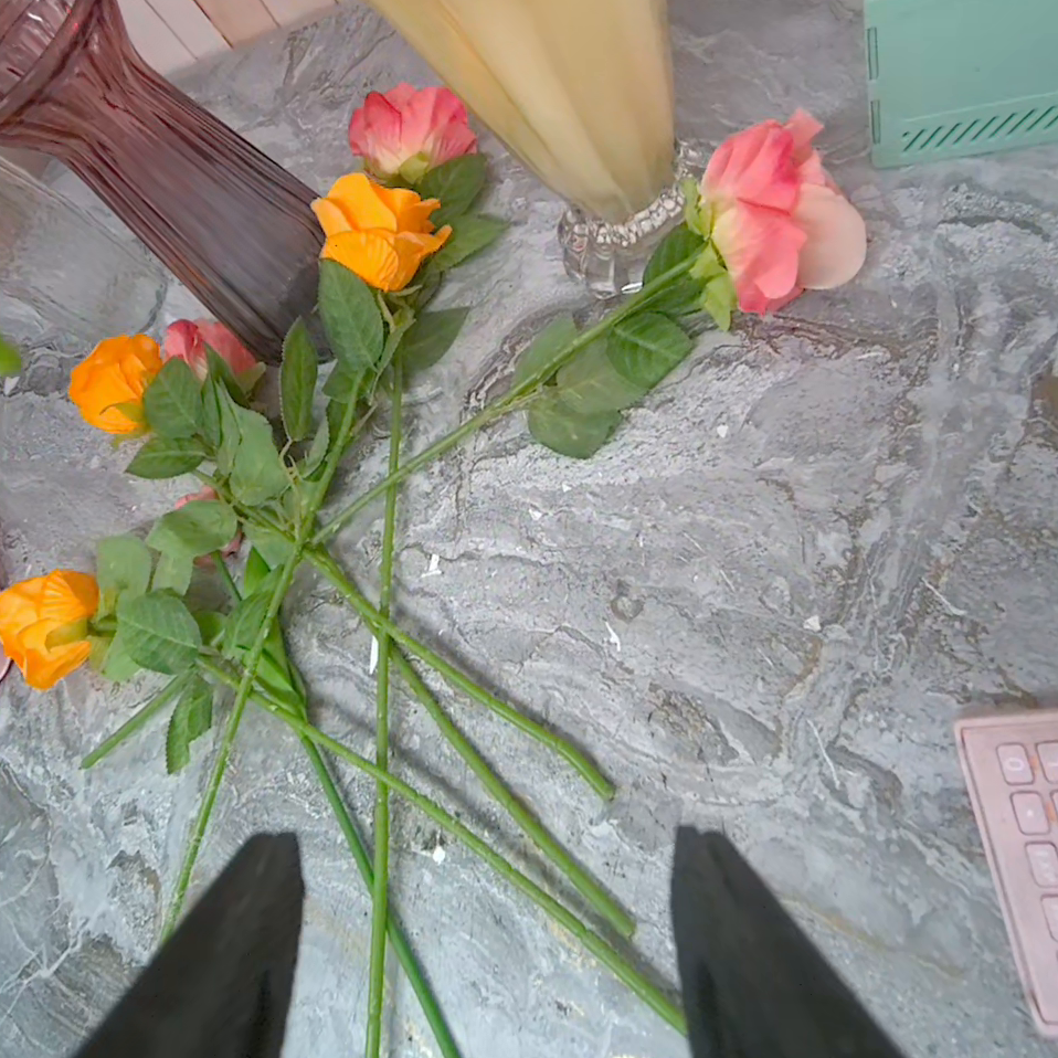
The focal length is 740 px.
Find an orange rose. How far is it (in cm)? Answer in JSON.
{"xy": [43, 610], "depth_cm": 45.0}
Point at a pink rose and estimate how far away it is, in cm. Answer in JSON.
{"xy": [787, 228], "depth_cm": 30.0}
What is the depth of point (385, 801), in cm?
34.1
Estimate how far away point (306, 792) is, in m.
0.374
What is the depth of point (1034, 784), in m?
0.233
